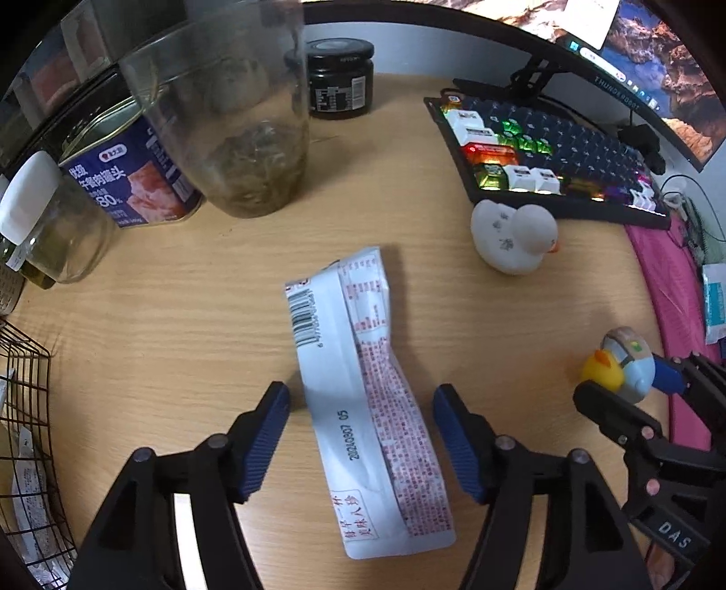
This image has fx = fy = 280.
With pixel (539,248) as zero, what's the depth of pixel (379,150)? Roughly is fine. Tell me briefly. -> Around 60 mm, I think.
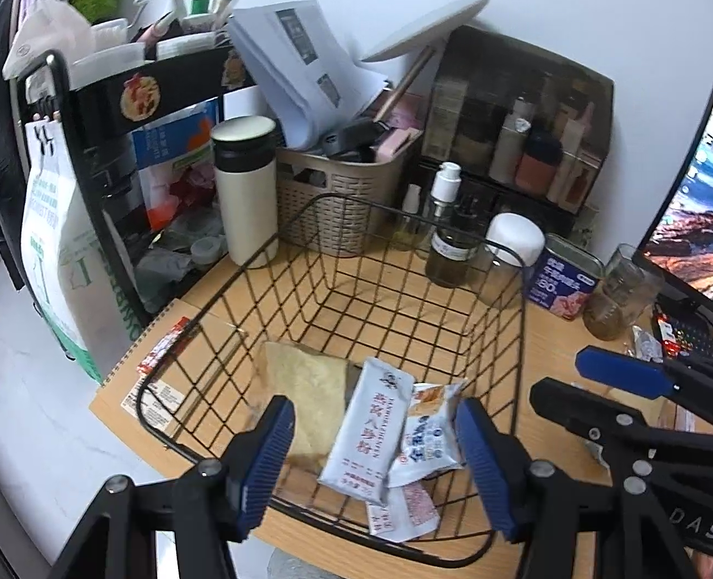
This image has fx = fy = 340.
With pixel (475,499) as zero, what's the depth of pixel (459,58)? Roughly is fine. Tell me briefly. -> Around 111 mm, I think.
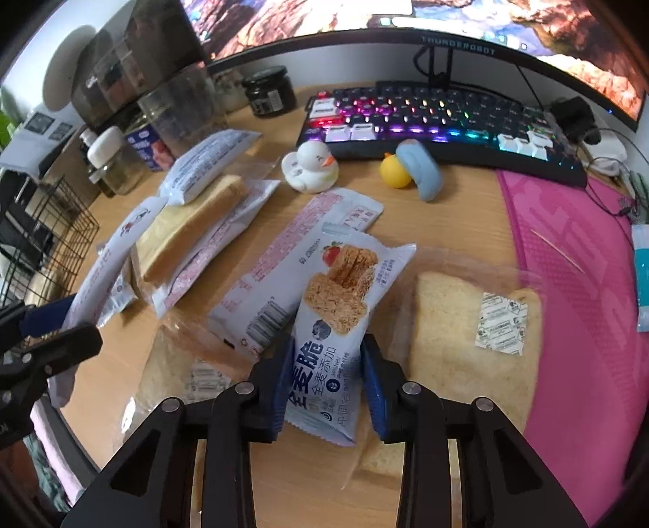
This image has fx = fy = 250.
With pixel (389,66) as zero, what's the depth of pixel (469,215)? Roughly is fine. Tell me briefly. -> Around -117 mm, I think.
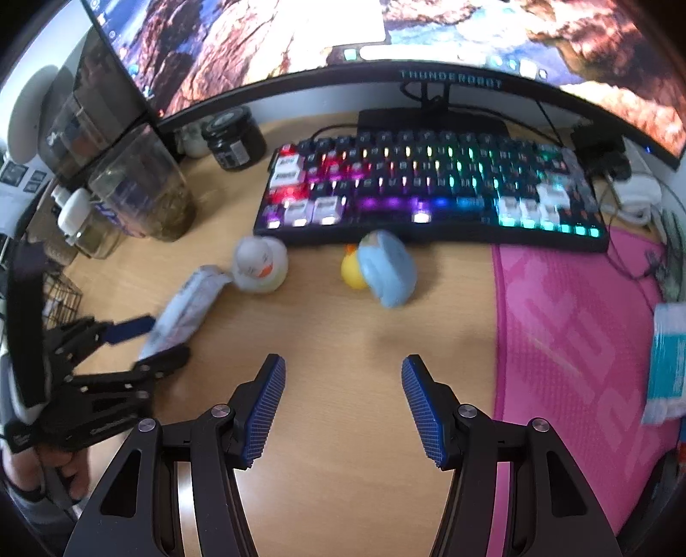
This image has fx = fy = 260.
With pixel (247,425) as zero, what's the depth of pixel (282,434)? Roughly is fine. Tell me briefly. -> Around 82 mm, I think.
